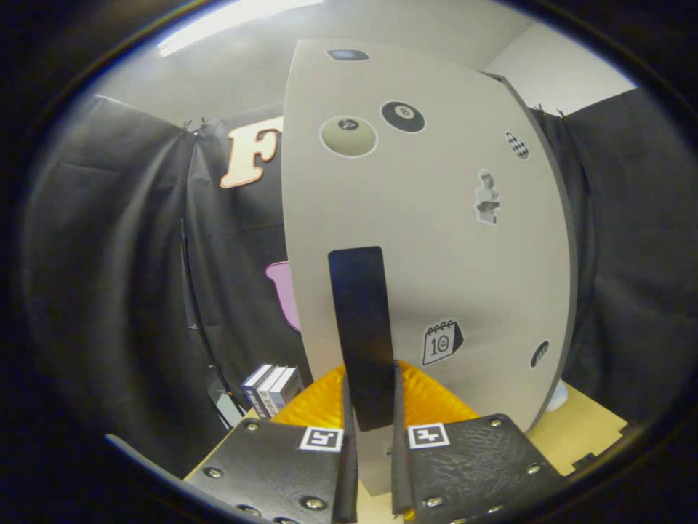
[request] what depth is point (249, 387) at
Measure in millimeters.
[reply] about 475 millimeters
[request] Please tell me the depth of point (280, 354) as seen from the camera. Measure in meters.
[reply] about 0.73 meters
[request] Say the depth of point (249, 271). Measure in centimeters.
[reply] about 74 centimeters
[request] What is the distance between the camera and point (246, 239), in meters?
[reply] about 0.74 meters
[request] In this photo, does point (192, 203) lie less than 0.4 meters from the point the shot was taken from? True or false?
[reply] false
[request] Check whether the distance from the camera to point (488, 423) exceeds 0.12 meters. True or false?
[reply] false
